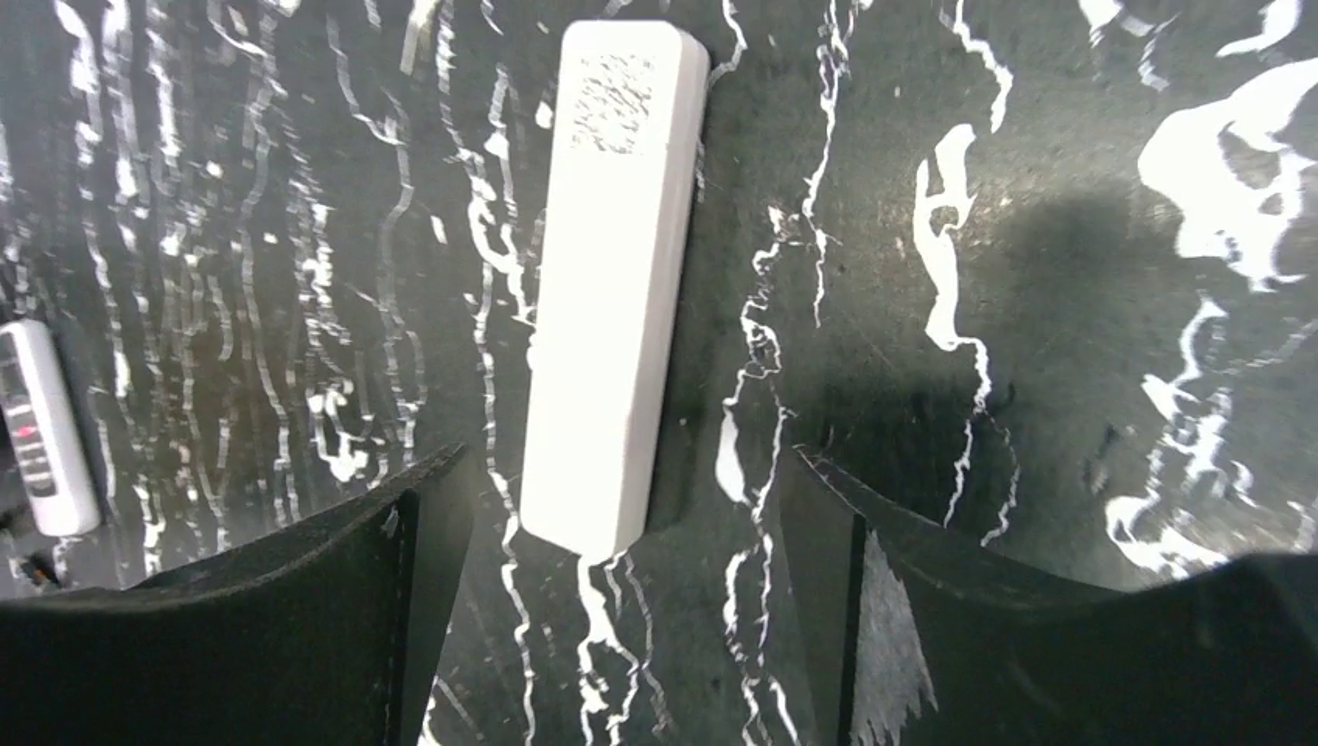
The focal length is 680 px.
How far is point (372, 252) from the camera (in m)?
0.259
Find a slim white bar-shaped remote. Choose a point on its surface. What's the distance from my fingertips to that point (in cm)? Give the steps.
Where the fingertips would meet: pixel (624, 460), depth ≈ 14.9 cm
Slim white bar-shaped remote: pixel (633, 69), depth ≈ 17.0 cm
Ahead = object depth − fingertip depth = 17.0 − 14.9 = 2.1 cm
Right of the fingertips ≈ 0.1 cm
Down from the fingertips ≈ -9.6 cm
Total distance = √(ahead² + right² + down²) = √(2.1² + 0.1² + (-9.6)²) = 9.8 cm
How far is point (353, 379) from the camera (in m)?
0.277
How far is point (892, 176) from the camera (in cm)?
16.5
